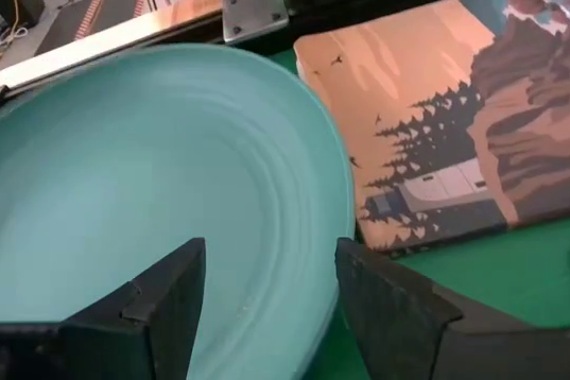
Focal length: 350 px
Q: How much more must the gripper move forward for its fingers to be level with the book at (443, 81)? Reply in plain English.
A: Approximately 9.4 cm.
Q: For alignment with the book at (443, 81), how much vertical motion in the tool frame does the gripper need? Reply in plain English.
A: Around 4.9 cm up, I think.
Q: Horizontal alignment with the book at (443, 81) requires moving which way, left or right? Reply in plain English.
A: Right, I think.
